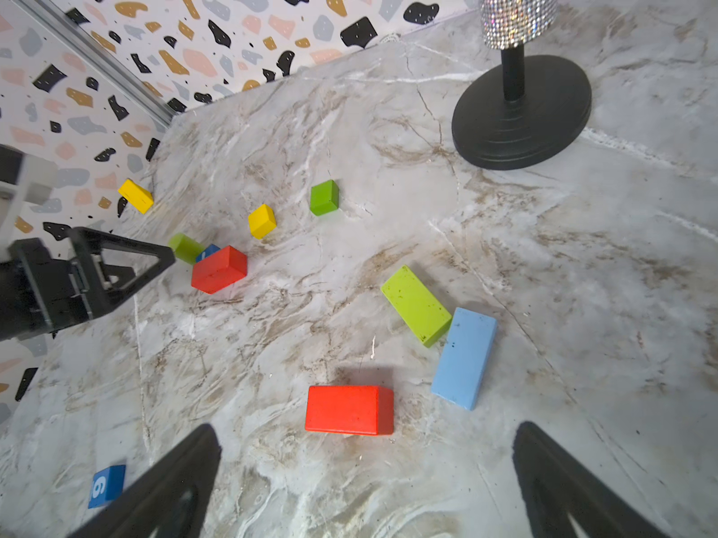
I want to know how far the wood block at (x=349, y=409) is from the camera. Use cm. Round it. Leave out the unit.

21

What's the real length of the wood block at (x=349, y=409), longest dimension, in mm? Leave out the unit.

65

